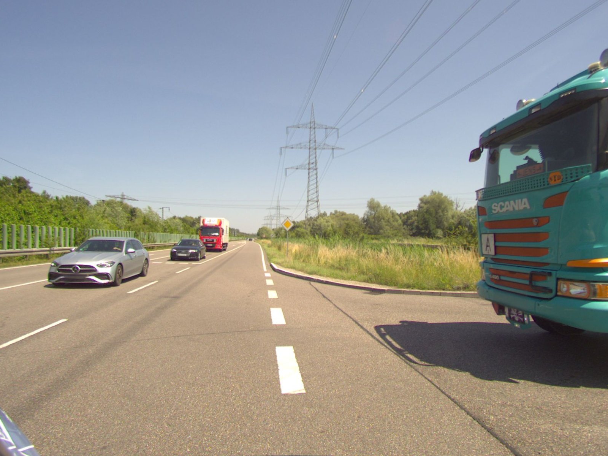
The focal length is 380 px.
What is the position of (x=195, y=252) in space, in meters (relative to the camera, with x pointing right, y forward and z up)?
(-7.01, 24.34, -1.54)

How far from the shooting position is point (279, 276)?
16395mm

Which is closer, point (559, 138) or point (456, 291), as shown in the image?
point (559, 138)

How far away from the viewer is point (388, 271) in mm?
12647

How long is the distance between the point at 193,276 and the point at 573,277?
13.5 m

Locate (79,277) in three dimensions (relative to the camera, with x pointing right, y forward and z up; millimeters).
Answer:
(-6633, 11067, -1435)

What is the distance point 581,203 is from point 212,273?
15.0m

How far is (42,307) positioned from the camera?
776cm

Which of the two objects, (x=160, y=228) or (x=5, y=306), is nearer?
(x=5, y=306)

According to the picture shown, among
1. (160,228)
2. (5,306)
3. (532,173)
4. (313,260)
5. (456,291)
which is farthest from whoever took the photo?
(160,228)

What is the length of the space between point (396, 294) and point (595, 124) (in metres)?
6.33

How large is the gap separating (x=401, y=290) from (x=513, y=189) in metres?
6.78

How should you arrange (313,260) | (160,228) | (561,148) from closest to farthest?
1. (561,148)
2. (313,260)
3. (160,228)

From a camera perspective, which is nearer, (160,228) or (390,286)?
(390,286)

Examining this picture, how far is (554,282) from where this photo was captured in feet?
14.0

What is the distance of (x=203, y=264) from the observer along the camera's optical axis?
2274cm

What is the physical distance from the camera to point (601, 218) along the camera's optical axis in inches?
149

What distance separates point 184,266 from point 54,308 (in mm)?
13258

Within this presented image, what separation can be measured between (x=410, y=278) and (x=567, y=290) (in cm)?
771

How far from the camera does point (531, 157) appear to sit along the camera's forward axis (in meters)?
4.72

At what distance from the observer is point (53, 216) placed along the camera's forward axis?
27897mm

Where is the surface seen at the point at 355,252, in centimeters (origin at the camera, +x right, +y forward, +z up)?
(241, 1784, -112)

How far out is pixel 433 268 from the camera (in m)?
13.1
